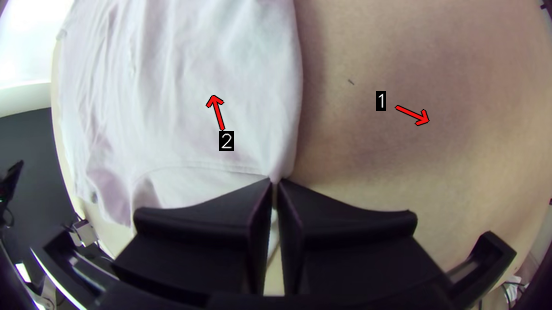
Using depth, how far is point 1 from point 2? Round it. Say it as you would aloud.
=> twelve centimetres
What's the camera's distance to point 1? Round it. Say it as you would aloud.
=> eight centimetres
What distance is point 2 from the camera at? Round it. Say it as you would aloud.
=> twelve centimetres
